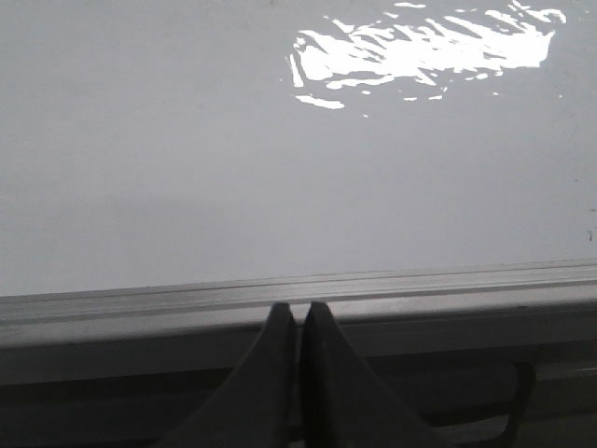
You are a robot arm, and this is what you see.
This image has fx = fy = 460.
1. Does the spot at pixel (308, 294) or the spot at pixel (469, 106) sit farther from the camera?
spot at pixel (469, 106)
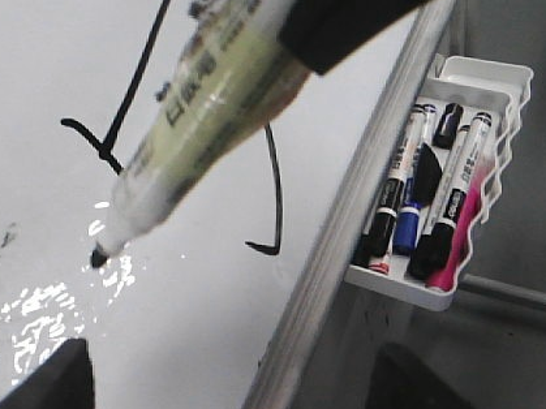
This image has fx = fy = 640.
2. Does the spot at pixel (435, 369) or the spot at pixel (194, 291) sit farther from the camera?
spot at pixel (435, 369)
